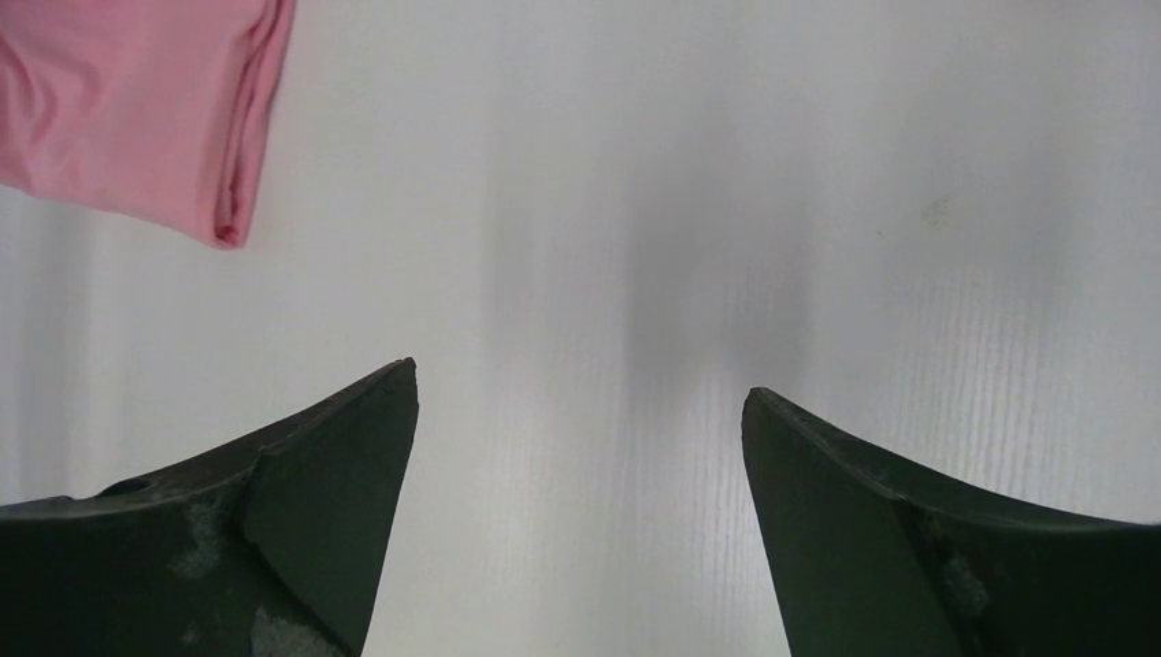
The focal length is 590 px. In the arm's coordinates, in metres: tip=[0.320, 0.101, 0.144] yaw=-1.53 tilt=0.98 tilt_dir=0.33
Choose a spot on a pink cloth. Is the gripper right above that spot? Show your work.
Pink cloth: pixel (138, 78)
Where the gripper would land: (690, 377)
Gap right in the image ≈ -0.364 m
Gap up in the image ≈ 0.192 m
Image right, in the arm's axes = (cos(yaw), sin(yaw)) = (cos(-1.53), sin(-1.53)) = (0.041, -0.999)
Image up, in the arm's axes = (-sin(yaw), cos(yaw)) = (0.999, 0.041)
Move = gap right × image right + gap up × image up = -0.364 × (0.041, -0.999) + 0.192 × (0.999, 0.041) = (0.177, 0.372) m
Target = tip + move = (0.320, 0.101) + (0.177, 0.372) = (0.497, 0.473) m
Distance to move = √(0.177² + 0.372²) = 0.412 m
Lined up (within 0.02 m)? 0.412 ≥ 0.02, so no
